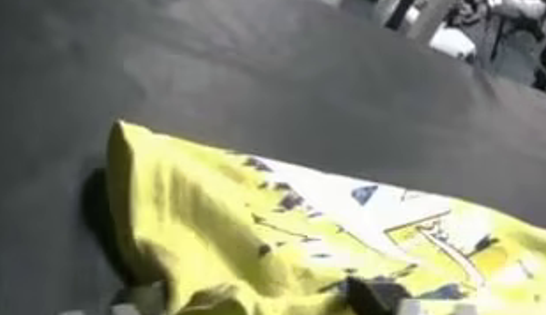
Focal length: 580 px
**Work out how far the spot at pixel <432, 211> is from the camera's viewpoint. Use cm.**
Along the camera's viewing axis, the spot at pixel <432, 211> is 34.7 cm out.

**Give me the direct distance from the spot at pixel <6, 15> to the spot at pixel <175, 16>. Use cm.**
The Euclidean distance from the spot at pixel <6, 15> to the spot at pixel <175, 16> measures 13.0 cm.

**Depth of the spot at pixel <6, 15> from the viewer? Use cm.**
The range from the camera to the spot at pixel <6, 15> is 33.4 cm.

